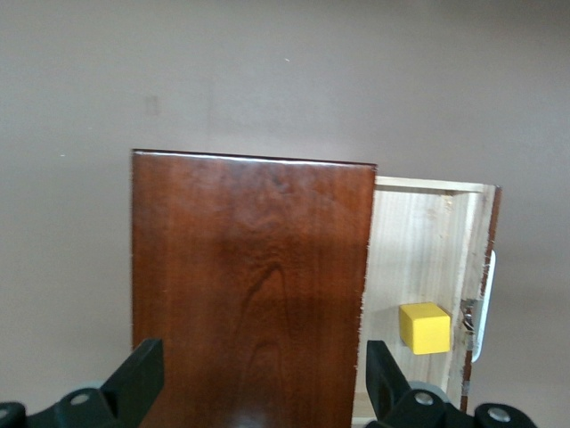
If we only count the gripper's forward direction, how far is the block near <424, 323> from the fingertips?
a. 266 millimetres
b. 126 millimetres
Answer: a
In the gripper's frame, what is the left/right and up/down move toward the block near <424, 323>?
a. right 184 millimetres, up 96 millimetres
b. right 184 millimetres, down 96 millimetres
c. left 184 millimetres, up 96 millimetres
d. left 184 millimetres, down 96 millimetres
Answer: b
